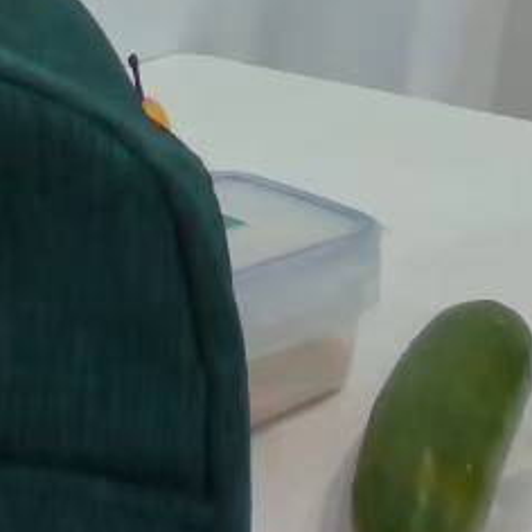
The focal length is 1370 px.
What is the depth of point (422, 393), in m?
0.437
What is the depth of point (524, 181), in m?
0.815
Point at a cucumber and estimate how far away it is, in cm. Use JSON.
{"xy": [442, 472], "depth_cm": 40.7}
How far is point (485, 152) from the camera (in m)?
0.863
